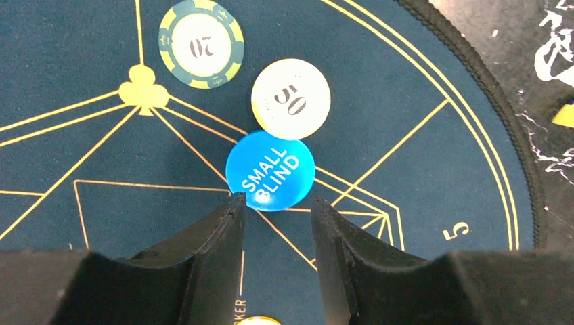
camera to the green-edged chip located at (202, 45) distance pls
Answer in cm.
13.8
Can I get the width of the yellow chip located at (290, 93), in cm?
4.1
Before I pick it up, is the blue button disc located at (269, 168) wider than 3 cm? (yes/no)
Yes.
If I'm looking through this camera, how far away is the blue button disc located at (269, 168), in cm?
16.3
